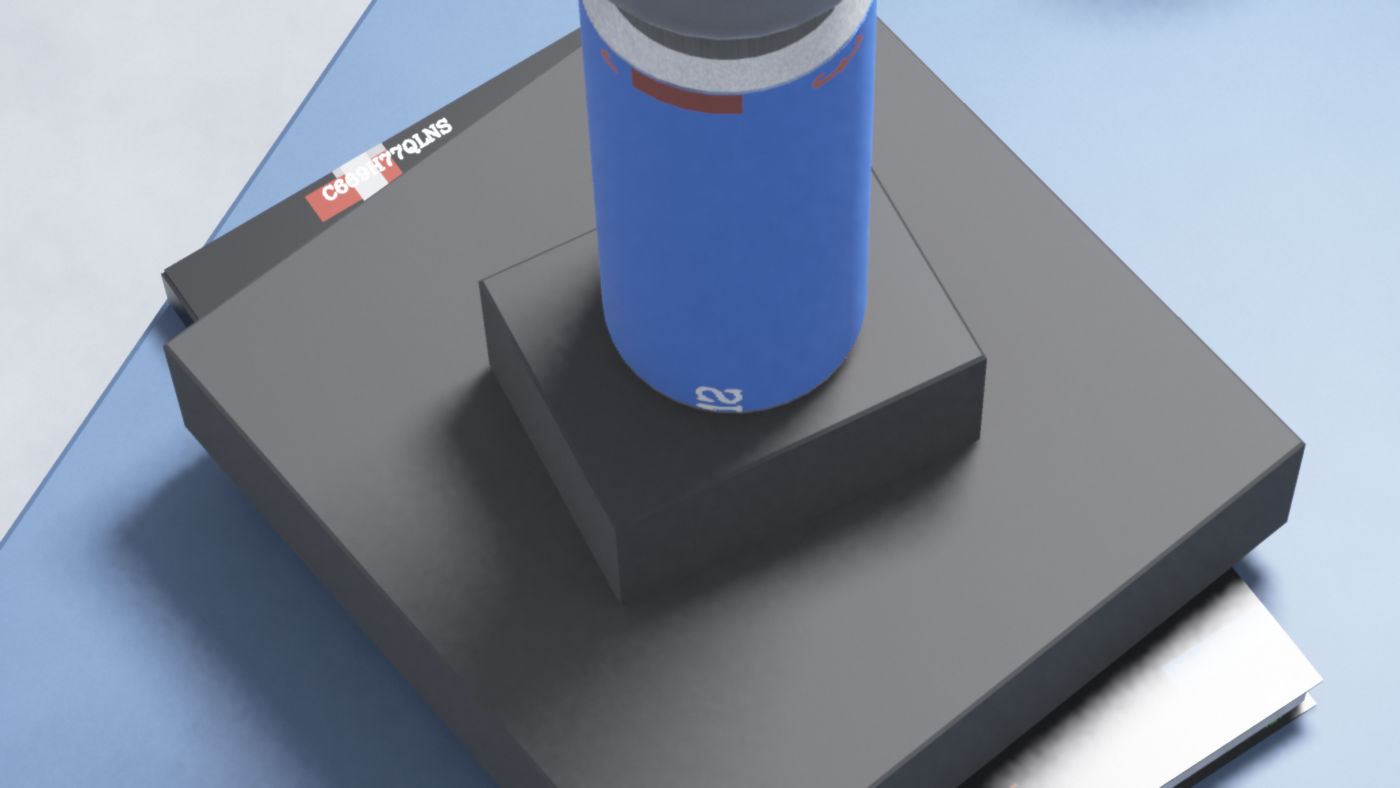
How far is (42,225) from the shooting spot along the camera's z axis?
180.6 cm

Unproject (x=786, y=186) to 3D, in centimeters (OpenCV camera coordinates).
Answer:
(1.6, -3.7, 80.4)

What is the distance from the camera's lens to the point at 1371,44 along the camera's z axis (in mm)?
1031

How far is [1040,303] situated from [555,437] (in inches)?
4.49

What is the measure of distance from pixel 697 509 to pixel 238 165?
0.955 metres

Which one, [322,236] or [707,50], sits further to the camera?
[322,236]

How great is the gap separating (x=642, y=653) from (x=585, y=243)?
8.4 cm

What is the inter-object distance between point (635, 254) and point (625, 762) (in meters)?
0.116

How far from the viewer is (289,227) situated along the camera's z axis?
998mm

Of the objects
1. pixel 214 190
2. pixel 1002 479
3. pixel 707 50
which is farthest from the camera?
pixel 214 190

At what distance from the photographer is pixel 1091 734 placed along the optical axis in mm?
940

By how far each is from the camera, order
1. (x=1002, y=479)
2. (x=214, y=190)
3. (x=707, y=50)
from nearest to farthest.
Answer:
(x=707, y=50) < (x=1002, y=479) < (x=214, y=190)

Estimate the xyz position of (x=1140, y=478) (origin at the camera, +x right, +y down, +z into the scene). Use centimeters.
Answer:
(9.1, 1.8, 92.2)

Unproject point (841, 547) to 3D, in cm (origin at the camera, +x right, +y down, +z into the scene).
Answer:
(2.9, 3.2, 91.6)

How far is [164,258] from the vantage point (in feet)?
5.898

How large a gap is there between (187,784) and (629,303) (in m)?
0.168

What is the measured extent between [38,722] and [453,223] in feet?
0.461

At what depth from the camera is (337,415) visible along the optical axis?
3.057 feet

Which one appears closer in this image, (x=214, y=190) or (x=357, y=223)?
(x=357, y=223)

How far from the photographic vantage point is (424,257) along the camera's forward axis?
0.948m

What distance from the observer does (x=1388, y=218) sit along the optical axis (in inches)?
39.79

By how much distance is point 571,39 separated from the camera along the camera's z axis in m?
1.019
